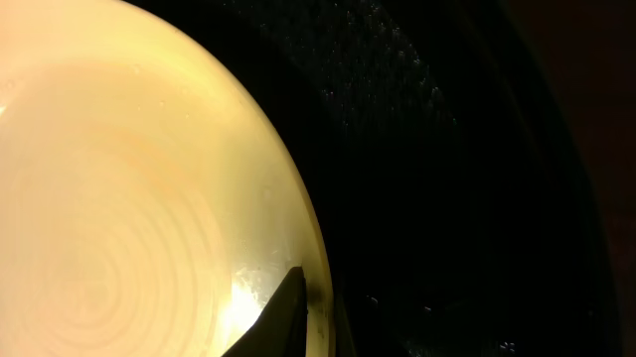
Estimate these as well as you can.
How far is the point at (166, 77) away from the point at (596, 209), in centimeters? Number only.
Answer:
13.2
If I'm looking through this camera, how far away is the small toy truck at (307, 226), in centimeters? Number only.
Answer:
not in the image
Distance from the yellow plate at (130, 199) to the point at (157, 244), in centimeters? Number only.
Answer:
1.8
Give a pixel on the wet tray, and its distance along the optical axis in centimeters.
Answer:
(447, 199), 9.3 cm
How far back from the lens is the point at (400, 45), in centimeters? Number only.
Answer:
9.5
